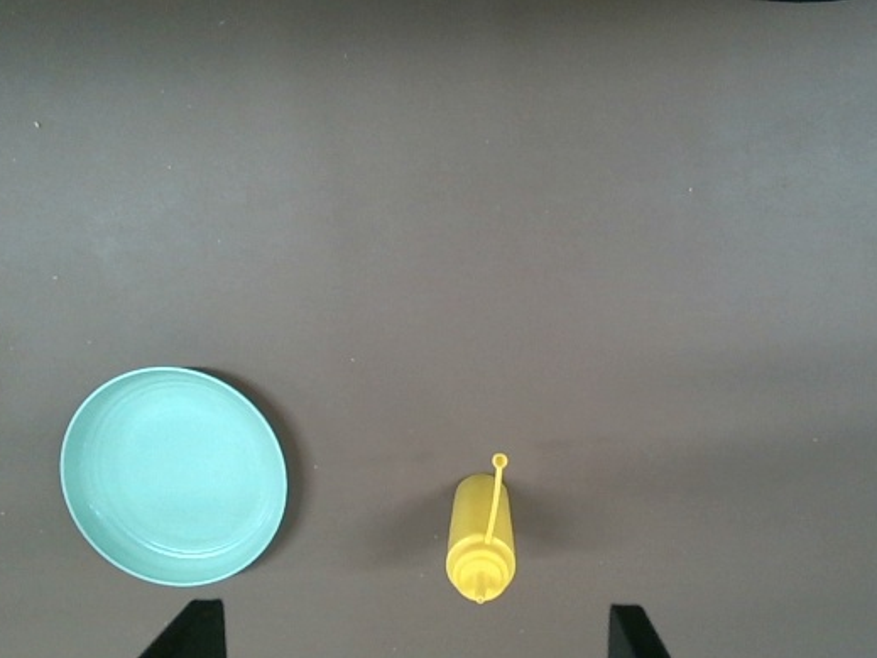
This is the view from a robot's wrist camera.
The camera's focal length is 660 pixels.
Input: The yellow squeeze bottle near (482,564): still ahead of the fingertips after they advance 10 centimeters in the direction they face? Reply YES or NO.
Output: YES
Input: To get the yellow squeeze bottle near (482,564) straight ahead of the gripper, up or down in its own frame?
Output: down
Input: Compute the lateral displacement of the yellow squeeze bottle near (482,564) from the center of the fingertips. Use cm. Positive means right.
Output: 2.5
